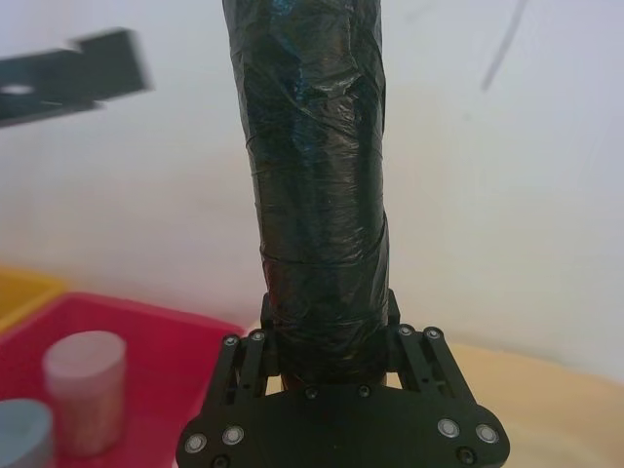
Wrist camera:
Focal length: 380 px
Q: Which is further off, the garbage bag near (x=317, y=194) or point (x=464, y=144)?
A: point (x=464, y=144)
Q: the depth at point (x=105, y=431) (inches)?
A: 11.2 inches
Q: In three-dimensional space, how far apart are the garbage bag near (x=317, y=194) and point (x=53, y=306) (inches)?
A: 13.0 inches
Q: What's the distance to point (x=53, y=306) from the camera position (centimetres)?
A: 34.0 centimetres
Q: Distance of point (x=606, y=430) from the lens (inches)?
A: 13.9 inches
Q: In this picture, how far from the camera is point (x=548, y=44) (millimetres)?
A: 299 millimetres
